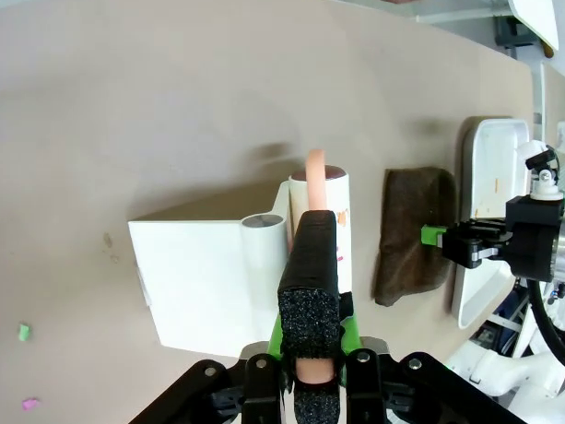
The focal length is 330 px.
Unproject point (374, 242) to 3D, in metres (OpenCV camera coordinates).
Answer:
(0.102, 0.034, 0.361)

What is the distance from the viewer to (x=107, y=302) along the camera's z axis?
21.3 cm

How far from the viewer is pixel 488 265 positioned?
1.971 ft

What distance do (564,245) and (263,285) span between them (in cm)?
28.9

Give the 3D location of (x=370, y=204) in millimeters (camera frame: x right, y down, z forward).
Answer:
(92, -8, 344)

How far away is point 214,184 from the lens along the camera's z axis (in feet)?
0.802

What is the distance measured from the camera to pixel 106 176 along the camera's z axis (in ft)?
0.652

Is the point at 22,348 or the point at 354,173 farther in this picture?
the point at 354,173

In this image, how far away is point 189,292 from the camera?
0.700 feet

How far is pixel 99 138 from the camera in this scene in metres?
0.191

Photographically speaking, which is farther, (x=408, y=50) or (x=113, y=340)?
(x=408, y=50)

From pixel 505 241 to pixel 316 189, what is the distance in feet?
0.787

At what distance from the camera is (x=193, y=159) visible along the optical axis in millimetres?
231

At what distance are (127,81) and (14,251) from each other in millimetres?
137

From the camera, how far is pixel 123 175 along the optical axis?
0.205 metres

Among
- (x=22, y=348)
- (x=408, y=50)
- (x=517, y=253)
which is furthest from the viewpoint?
(x=408, y=50)

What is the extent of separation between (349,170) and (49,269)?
27.2 cm
